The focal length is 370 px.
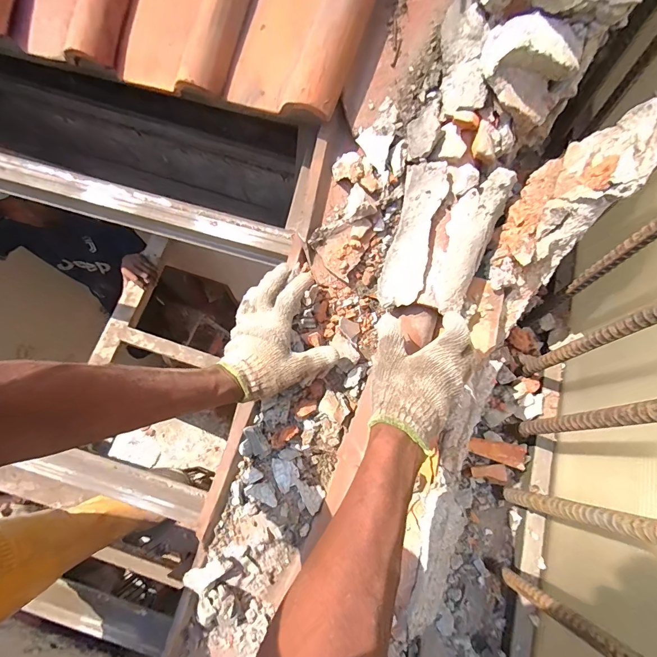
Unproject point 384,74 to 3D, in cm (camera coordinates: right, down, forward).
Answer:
(7.7, -34.8, 50.5)

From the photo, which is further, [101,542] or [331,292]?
[101,542]

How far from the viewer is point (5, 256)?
143.5 cm

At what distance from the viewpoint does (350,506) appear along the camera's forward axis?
30.6cm

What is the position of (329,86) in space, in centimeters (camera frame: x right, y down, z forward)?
(0.2, -30.5, 46.4)

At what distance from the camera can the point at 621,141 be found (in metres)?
0.440

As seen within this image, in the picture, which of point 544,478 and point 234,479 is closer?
point 234,479

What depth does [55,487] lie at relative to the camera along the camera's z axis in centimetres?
79.0

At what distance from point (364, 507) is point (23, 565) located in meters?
0.502

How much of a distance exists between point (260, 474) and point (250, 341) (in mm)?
208

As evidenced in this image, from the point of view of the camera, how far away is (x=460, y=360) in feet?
1.268

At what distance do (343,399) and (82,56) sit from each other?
0.613 metres

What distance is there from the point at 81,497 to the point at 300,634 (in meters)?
0.748

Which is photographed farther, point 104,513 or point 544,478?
point 104,513

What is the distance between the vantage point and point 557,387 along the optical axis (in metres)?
0.644

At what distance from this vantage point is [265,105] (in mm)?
510

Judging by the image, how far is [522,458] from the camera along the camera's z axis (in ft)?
2.021

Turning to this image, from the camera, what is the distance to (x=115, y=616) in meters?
0.620

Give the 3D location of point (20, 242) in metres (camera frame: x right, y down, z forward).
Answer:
(-1.198, -0.333, 1.432)

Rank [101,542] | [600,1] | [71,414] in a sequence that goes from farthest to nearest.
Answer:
[101,542] > [600,1] > [71,414]

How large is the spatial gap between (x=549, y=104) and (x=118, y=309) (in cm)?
129.5

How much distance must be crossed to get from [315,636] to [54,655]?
1.158 meters

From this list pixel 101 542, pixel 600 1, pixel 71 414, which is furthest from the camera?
pixel 101 542
